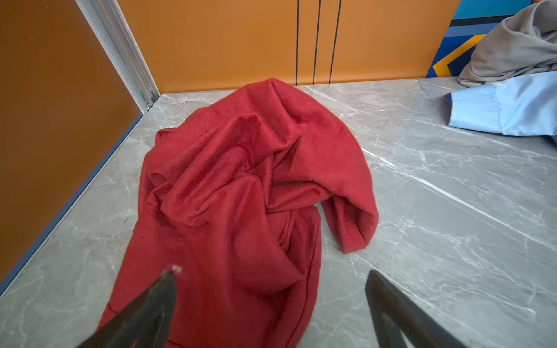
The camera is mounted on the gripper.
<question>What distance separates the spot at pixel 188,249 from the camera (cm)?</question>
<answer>Roughly 15.9 cm.</answer>
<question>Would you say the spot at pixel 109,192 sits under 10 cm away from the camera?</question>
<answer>No.</answer>
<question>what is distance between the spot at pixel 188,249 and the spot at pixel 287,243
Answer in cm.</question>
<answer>Roughly 8.2 cm.</answer>
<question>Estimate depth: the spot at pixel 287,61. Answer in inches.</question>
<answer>Roughly 15.9 in.</answer>
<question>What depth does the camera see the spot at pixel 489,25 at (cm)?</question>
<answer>Roughly 35.5 cm.</answer>
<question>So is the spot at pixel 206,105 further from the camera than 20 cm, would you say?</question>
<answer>Yes.</answer>
